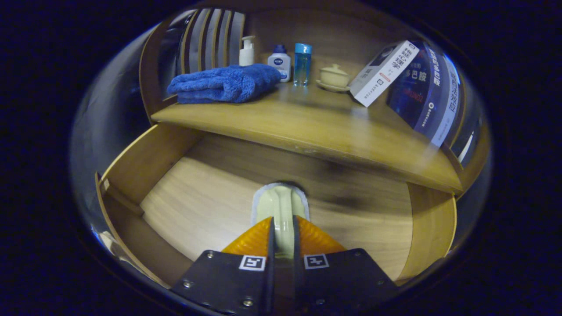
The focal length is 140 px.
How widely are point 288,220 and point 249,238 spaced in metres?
0.047

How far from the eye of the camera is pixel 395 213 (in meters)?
0.178

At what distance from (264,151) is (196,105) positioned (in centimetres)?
16.0

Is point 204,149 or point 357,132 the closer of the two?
point 357,132

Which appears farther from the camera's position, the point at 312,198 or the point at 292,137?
the point at 312,198

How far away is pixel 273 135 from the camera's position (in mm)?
119

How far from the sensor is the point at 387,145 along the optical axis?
12.7cm

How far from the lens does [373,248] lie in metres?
0.139

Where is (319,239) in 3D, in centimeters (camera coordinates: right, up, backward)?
(2.6, -6.7, -9.4)

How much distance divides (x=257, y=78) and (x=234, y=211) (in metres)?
0.216

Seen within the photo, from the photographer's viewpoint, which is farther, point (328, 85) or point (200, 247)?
point (328, 85)

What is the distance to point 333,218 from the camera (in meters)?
0.180

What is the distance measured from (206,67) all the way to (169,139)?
0.208 meters

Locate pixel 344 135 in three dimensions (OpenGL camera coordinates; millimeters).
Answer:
(57, 32, -129)

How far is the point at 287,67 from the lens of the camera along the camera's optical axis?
0.280 metres

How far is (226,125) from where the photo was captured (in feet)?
0.427

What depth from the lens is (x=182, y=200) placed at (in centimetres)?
18.8

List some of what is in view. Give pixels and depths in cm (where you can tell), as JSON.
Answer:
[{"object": "clear blue bottle", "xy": [302, 63]}, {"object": "pale cream brush", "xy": [281, 206], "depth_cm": 14.6}, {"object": "blue cap", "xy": [280, 48]}, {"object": "desk", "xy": [307, 127], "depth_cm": 13.3}, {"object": "saucer", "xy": [333, 88], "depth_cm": 26.1}, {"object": "white pump bottle", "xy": [246, 52]}]
